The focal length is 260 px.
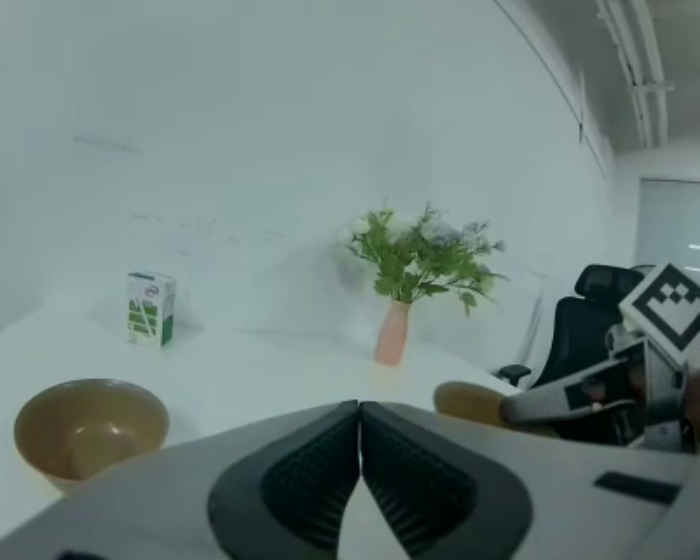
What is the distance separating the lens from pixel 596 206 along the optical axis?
1.615m

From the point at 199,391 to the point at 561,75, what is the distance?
2.135 meters

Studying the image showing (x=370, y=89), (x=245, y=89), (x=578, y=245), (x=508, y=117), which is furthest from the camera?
(x=578, y=245)

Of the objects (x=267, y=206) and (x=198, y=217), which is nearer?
(x=198, y=217)

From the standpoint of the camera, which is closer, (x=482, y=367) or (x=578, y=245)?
(x=482, y=367)

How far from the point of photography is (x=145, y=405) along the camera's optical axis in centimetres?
17.6

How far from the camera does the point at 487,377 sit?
0.541 meters

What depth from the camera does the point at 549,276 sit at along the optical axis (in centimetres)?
122.4

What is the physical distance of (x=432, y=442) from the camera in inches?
2.88

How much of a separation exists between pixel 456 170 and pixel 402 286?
0.463 metres

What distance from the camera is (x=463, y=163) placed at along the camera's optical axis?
72.8 cm

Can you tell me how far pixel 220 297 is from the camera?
479 mm

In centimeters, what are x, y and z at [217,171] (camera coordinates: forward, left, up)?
(42.9, 24.2, 19.6)

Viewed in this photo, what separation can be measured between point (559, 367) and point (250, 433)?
1519 mm

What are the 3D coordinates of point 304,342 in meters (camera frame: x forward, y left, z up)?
(0.533, 0.094, -0.130)

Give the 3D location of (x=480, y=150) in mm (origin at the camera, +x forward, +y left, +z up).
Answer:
(760, -434, 428)

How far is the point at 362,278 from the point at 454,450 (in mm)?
561

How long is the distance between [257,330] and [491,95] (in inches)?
41.72

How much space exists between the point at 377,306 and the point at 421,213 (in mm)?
274

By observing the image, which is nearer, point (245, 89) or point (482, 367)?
point (245, 89)

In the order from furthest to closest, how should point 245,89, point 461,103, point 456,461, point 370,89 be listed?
point 461,103
point 370,89
point 245,89
point 456,461

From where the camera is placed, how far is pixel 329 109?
500 mm

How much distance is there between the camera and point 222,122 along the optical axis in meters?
0.412
